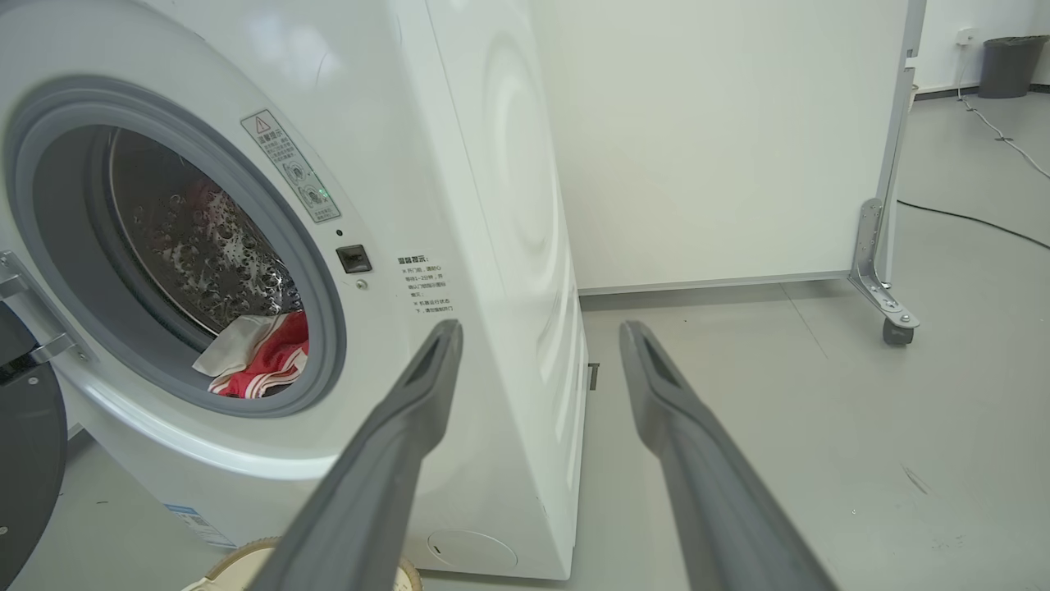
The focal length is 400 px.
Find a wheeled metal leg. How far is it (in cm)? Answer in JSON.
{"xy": [898, 327], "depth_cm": 70.5}
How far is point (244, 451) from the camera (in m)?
0.482
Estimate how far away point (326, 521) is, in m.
0.059
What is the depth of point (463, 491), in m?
0.418
